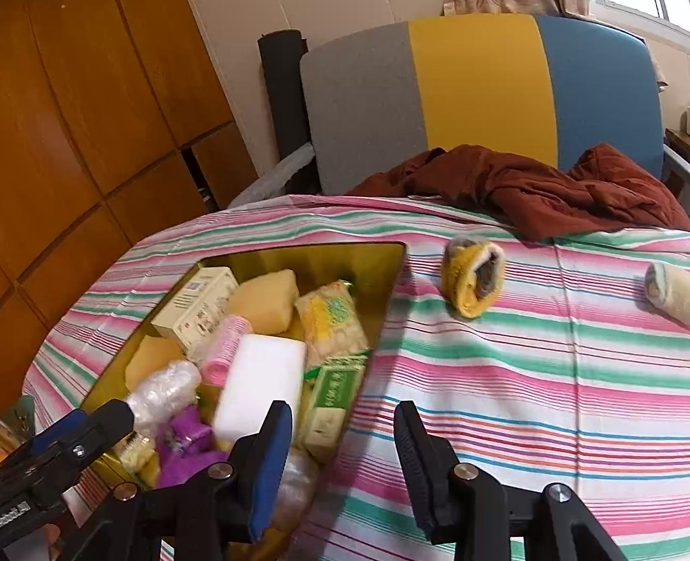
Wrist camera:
Input: Find a yellow sock. Give the pixel, then the depth in cm. Format: JSON
Output: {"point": [474, 281], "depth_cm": 25}
Input: Along the viewing direction, how far away is the rust-brown garment at <550, 191>? Answer in cm. Format: JSON
Output: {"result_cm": 32}
